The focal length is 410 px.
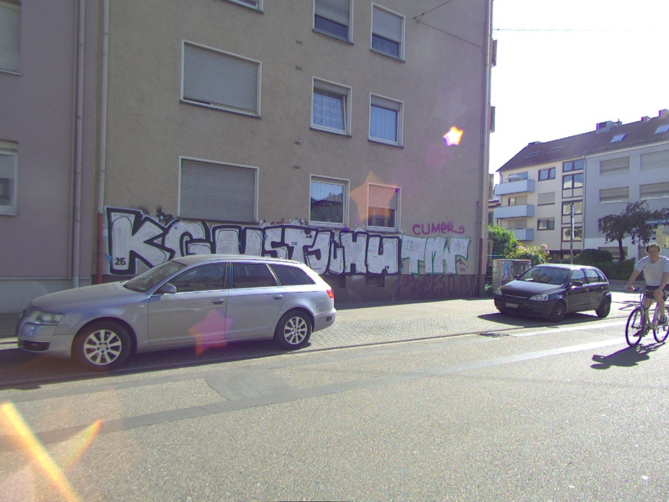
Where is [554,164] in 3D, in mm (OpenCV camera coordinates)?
(24469, -9274, 47433)

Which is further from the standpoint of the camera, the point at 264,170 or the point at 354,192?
the point at 354,192

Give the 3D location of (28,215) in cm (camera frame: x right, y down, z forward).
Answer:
(-632, -71, 818)

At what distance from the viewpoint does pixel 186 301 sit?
5.74 m

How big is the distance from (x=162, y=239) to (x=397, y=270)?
7555 millimetres

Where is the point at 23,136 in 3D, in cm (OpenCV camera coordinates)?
(-638, -225, 811)

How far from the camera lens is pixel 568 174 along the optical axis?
157 feet

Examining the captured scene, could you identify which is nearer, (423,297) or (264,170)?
(264,170)

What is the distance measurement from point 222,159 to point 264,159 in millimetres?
1174

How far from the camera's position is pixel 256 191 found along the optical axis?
11.1 meters

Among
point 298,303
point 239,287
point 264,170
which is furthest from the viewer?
point 264,170

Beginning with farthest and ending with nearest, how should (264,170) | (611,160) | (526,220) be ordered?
(526,220) > (611,160) > (264,170)

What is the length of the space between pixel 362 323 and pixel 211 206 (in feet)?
16.0

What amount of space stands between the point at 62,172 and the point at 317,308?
625 centimetres

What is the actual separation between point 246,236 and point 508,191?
47967 mm

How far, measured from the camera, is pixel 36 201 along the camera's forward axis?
8.26 metres

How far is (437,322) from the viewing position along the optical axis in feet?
31.3

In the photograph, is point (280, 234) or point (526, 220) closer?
point (280, 234)

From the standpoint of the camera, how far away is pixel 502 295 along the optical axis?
1135 centimetres

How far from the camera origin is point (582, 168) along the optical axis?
4483 cm

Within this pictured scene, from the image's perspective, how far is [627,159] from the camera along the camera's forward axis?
4147 cm

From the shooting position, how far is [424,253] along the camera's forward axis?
573 inches

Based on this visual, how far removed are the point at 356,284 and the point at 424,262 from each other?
9.89 feet
